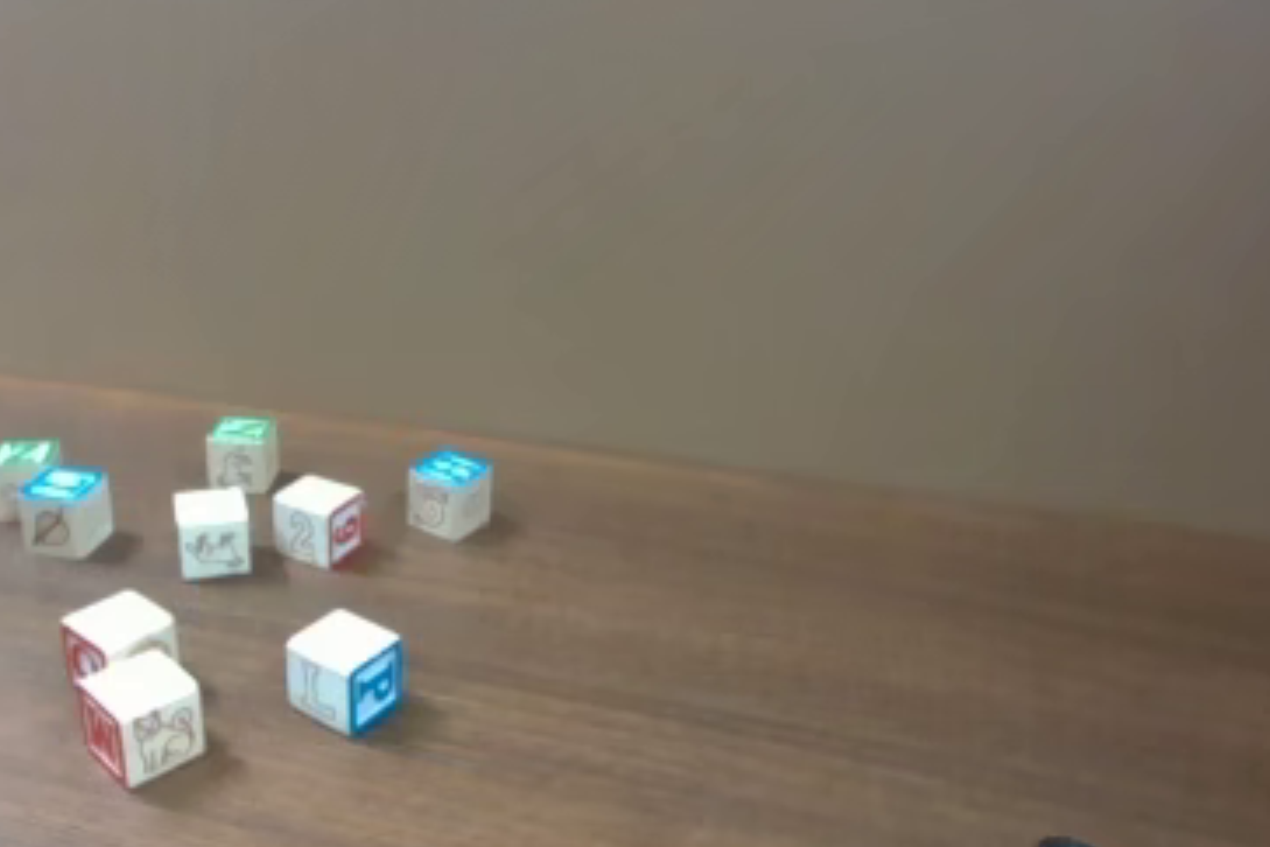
1. Is the blue-faced cube at x=344, y=652 more than 0.03 m in width?
Yes
2. Tell me the distance from the viewpoint to the blue-faced cube at x=344, y=652. Give it in metres.
0.403 m
